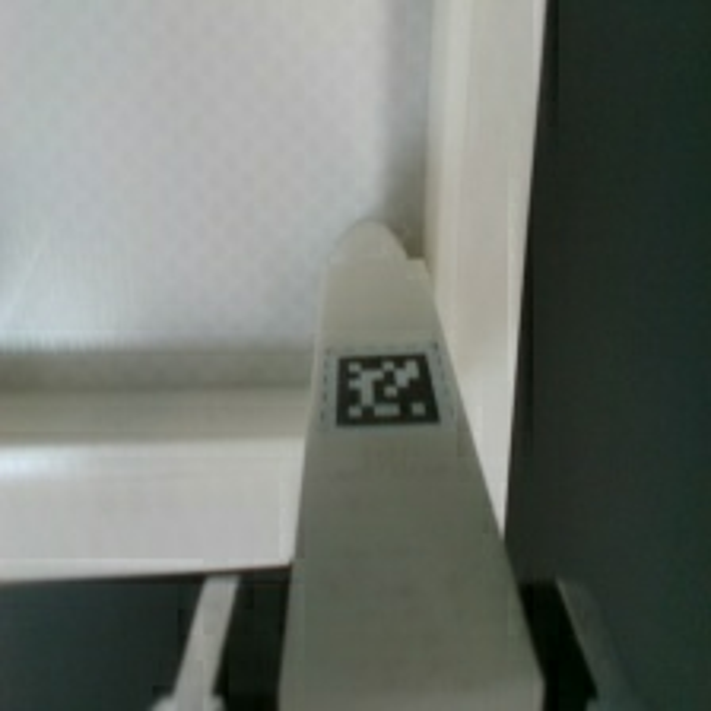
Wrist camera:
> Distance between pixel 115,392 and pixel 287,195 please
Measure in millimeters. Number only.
77
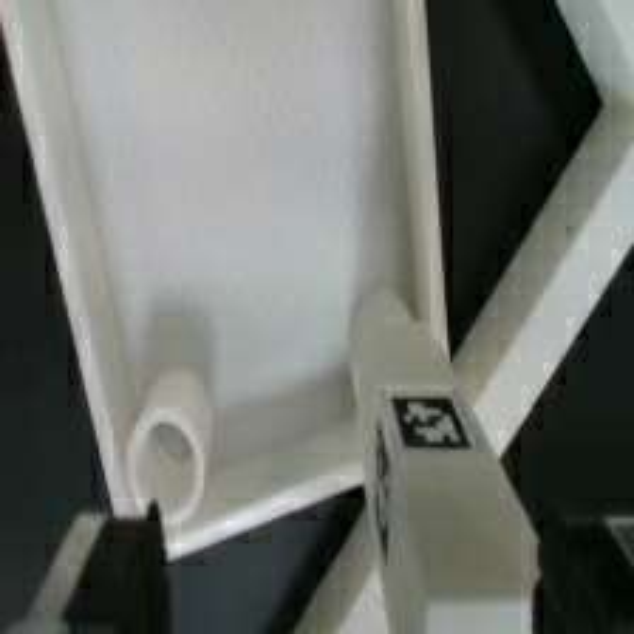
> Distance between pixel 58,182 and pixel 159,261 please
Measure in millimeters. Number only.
45
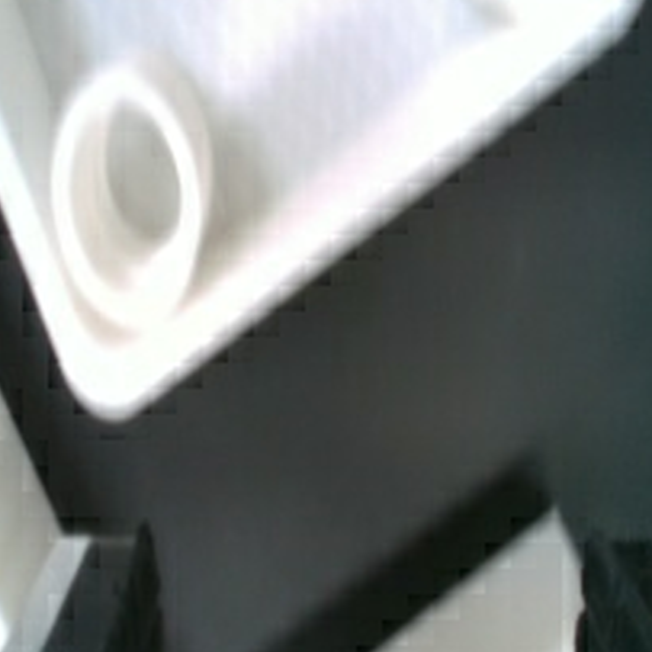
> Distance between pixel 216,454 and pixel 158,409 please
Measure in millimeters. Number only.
19
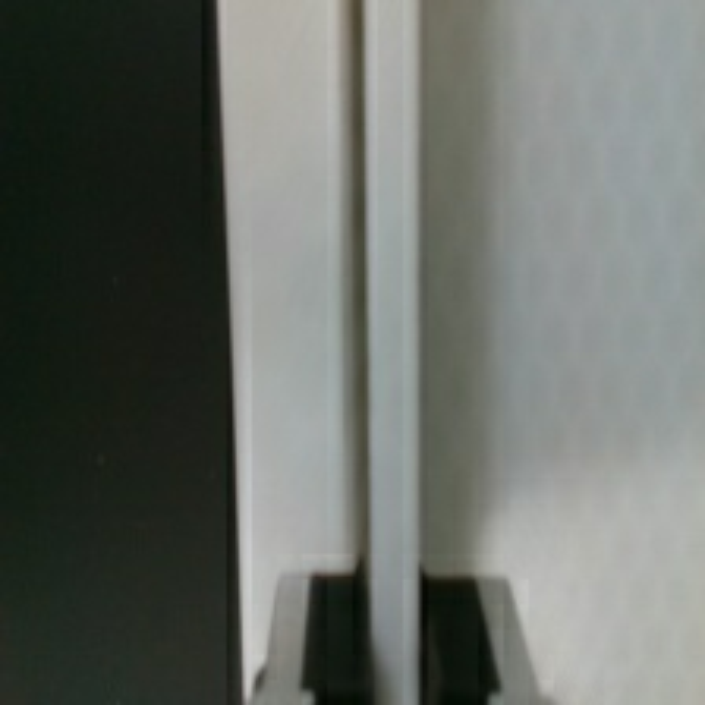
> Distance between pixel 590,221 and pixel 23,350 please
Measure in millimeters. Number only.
139
